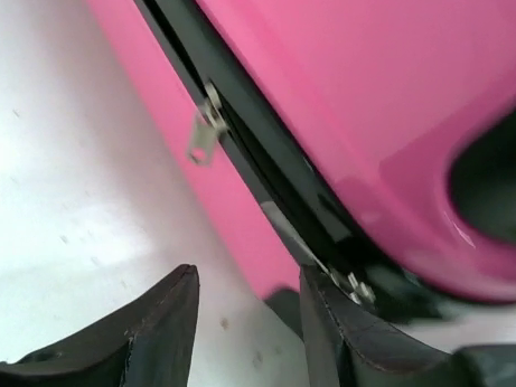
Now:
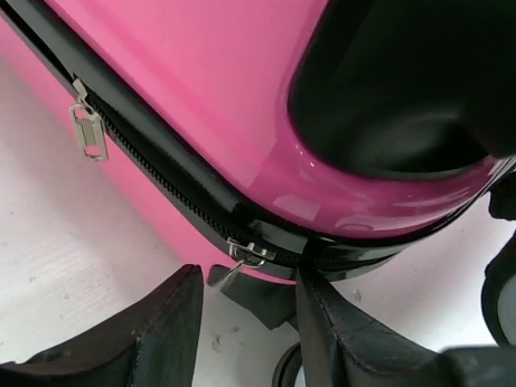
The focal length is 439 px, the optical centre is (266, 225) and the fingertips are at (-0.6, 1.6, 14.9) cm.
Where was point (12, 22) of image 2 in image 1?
[150, 15]
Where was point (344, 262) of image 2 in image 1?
[419, 309]
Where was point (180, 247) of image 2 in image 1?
[247, 261]
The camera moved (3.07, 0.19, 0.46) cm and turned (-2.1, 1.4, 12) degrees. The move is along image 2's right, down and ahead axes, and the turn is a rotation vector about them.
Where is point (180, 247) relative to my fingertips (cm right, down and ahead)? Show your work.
In image 1: (247, 261)
Lens distortion: small
Without the rotation = (247, 261) rotated by (2.1, -1.4, -12) degrees = (243, 249)
Shift in x = 243 - 180 = 63 px
Pixels from centre = 243 - 266 = -23 px
Depth = (focal length × move right - pixels from centre × move ahead) / shift = (439 × 3.07 - (-23) × 0.46) / 63 = (1347.73 - (-10.58)) / 63 = 1358.31 / 63 = 21.6 cm
Right of the camera = (x - centre x) × depth / focal length = (180 - 266) × 21.6 / 439 = -4.2 cm
Down from the camera = (y - centre y) × depth / focal length = (247 - 225) × 21.6 / 439 = 1.1 cm
From the fingertips = (right, down, depth) - fingertips = (-4.2, 1.1, 21.6) - (-0.6, 1.6, 14.9) = (-3.6, -0.5, 6.7) cm
Would closing now pinch that exact spot? no
